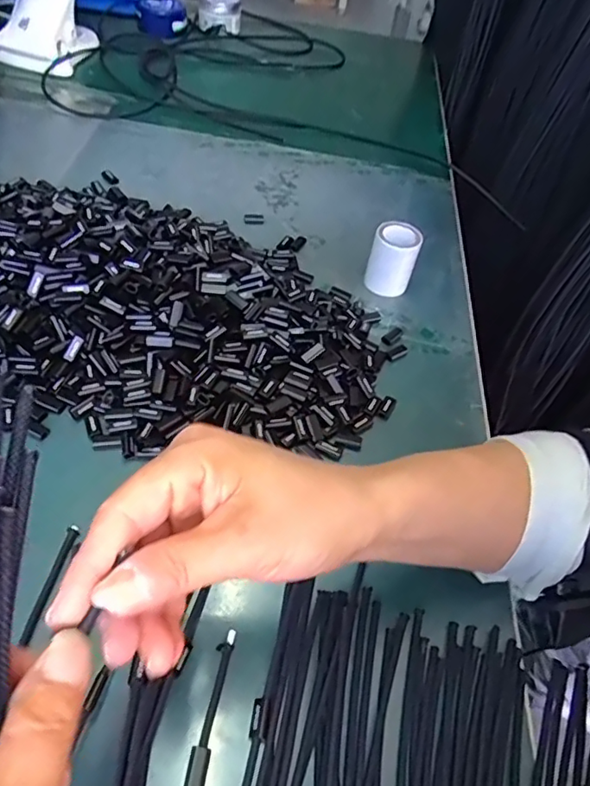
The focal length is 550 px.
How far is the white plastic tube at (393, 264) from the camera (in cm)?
49.5
